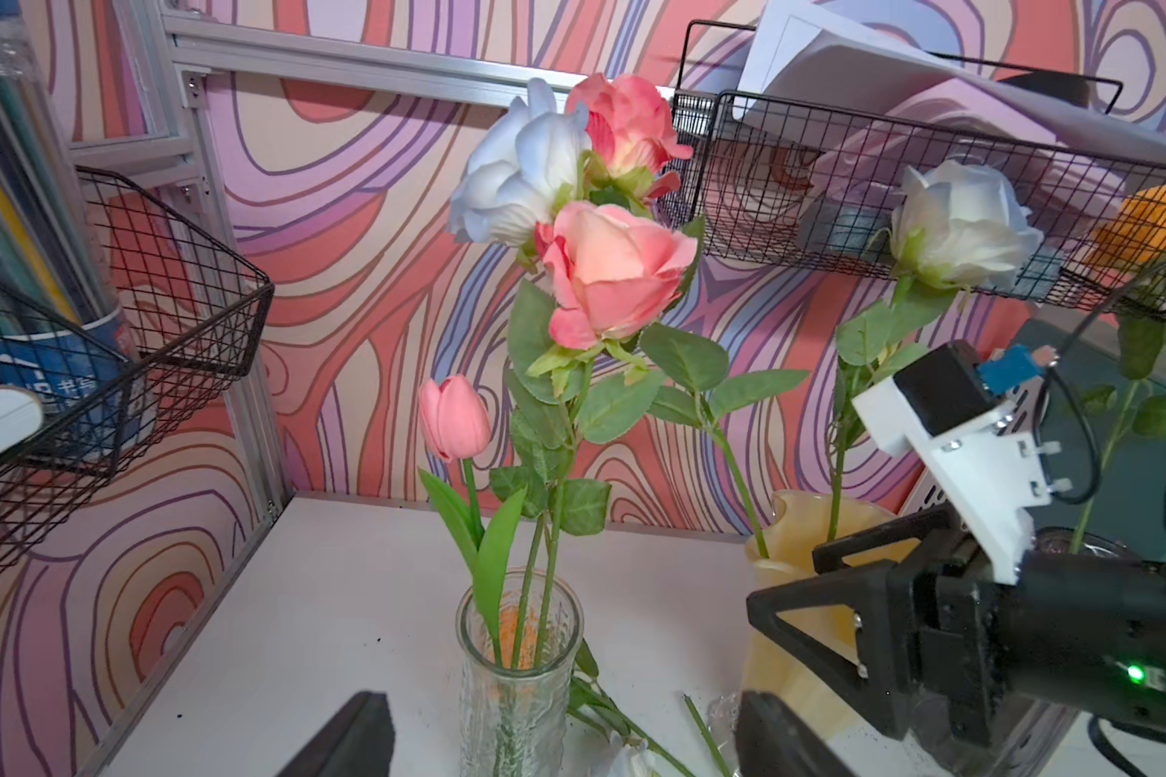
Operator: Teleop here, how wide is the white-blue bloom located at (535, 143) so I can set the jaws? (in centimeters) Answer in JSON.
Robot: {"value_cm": 3.8}
